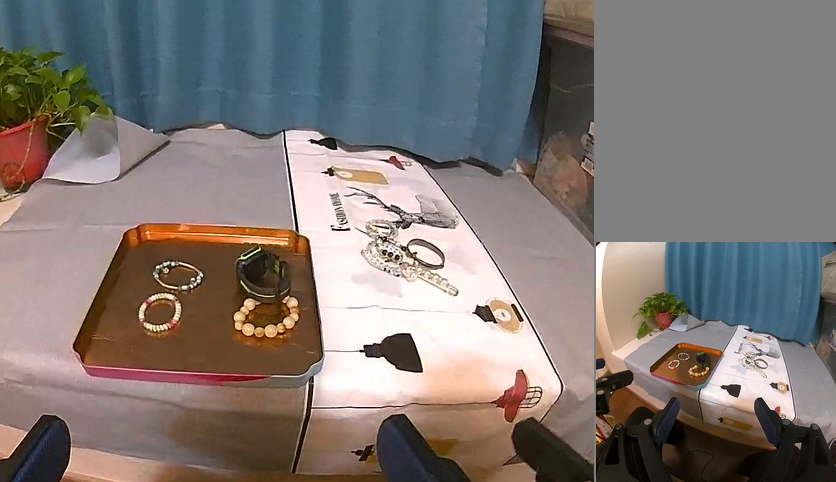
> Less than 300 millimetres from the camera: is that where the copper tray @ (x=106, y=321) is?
No.
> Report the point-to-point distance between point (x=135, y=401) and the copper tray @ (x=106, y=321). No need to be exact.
99 millimetres.
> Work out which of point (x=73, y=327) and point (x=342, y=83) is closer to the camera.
Point (x=73, y=327).
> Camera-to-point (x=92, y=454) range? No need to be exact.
540 millimetres.
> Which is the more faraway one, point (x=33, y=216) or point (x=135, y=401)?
Point (x=33, y=216).
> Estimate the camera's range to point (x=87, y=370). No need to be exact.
319 millimetres.
